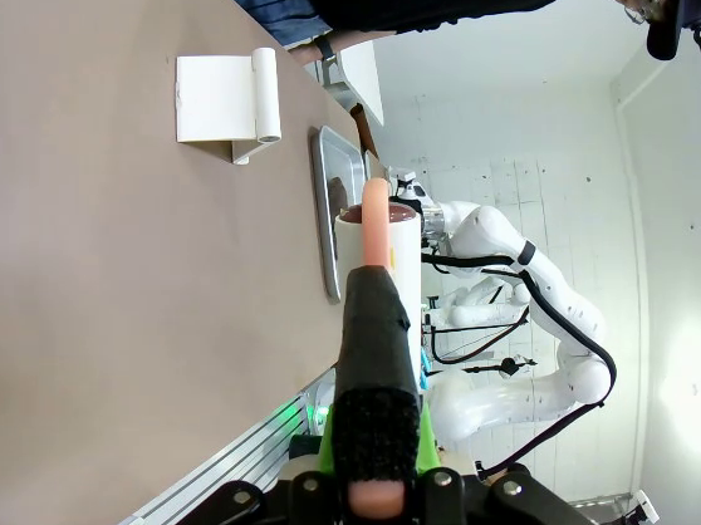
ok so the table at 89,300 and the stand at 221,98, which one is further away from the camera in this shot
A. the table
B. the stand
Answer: B
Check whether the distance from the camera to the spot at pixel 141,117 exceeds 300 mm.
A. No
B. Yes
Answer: B
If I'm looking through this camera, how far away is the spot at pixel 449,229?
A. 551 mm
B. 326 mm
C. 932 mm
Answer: C
